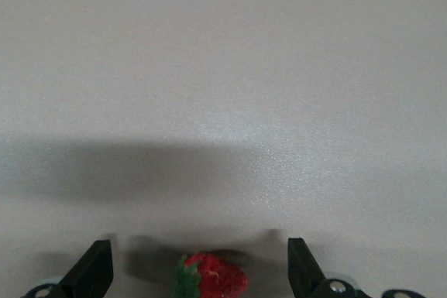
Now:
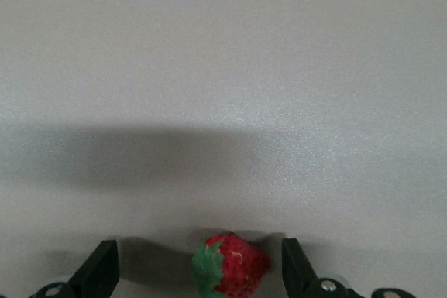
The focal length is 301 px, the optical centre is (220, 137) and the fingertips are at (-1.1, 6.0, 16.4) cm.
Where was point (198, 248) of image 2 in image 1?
[177, 267]
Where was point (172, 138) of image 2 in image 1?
[162, 152]
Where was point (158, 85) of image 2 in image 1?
[153, 97]
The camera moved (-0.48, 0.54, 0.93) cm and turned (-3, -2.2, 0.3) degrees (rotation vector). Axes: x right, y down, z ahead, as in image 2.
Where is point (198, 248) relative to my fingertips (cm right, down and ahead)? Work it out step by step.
In image 1: (177, 267)
Lens distortion: small
Without the rotation = (177, 267) rotated by (3, 2.2, -0.3) degrees = (190, 248)
Disparity in x = 190 - 198 = -8 px, too small to triangulate
Depth ≈ 13.7 cm
Right of the camera = (x - centre x) × depth / focal length = (198 - 220) × 13.7 / 301 = -1.0 cm
Down from the camera = (y - centre y) × depth / focal length = (248 - 137) × 13.7 / 301 = 5.1 cm
From the fingertips = (right, down, depth) - fingertips = (-1.0, 5.1, 13.7) - (-1.1, 6.0, 16.4) = (0.1, -0.9, -2.7) cm
Would closing now pinch that exact spot? maybe
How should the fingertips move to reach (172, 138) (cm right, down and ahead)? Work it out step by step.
In image 1: (162, 152)
Lens distortion: small
Without the rotation = (162, 152) rotated by (3, 2.2, -0.3) degrees = (174, 136)
Disparity in x = 174 - 172 = 2 px, too small to triangulate
Depth ≈ 15.3 cm
Right of the camera = (x - centre x) × depth / focal length = (172 - 220) × 15.3 / 301 = -2.4 cm
Down from the camera = (y - centre y) × depth / focal length = (138 - 137) × 15.3 / 301 = 0.1 cm
From the fingertips = (right, down, depth) - fingertips = (-2.4, 0.1, 15.3) - (-1.1, 6.0, 16.4) = (-1.3, -5.9, -1.1) cm
Would closing now pinch that exact spot? no
